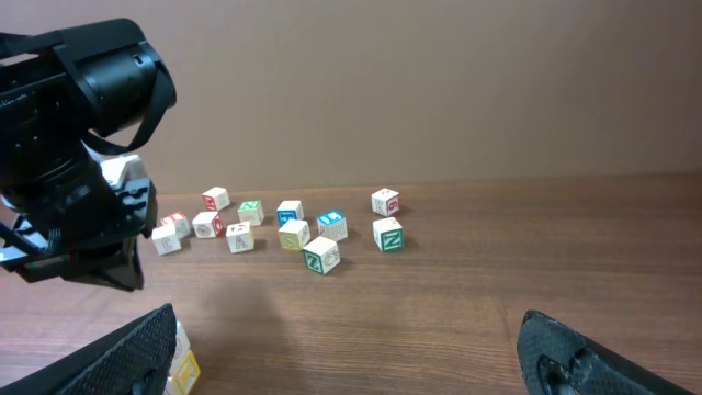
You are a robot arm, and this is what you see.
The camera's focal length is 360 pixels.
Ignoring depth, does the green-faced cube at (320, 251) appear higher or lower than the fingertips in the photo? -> higher
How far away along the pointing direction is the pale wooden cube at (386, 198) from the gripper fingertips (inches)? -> roughly 15.8 in
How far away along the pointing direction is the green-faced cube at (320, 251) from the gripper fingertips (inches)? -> roughly 10.9 in
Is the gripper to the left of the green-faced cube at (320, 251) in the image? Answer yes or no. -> no
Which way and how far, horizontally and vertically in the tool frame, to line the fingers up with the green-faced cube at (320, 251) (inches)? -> left: 1.3 in and down: 6.2 in
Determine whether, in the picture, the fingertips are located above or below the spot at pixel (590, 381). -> above
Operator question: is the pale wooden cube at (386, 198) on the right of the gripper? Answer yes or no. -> yes
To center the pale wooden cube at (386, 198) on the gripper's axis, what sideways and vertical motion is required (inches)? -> right: 2.1 in and down: 5.8 in
